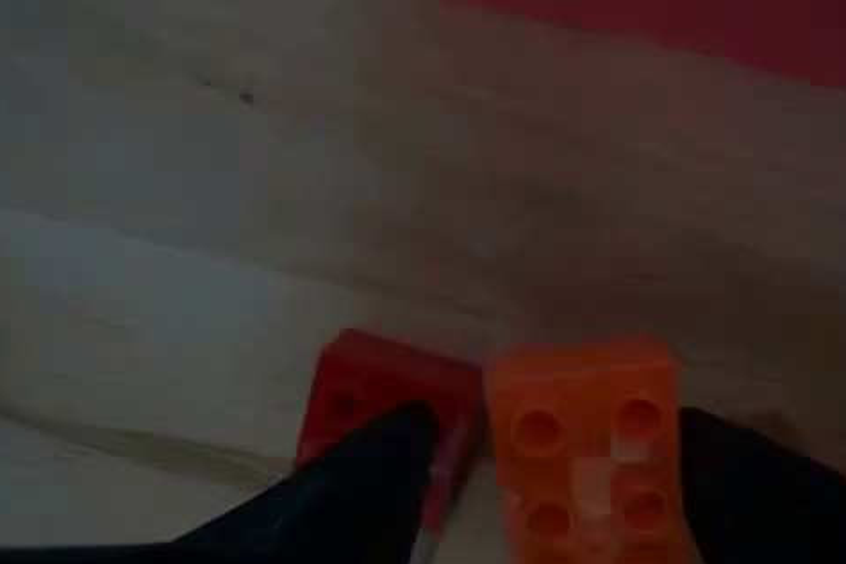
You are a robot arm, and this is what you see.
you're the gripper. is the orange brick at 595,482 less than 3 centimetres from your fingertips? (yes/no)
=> yes
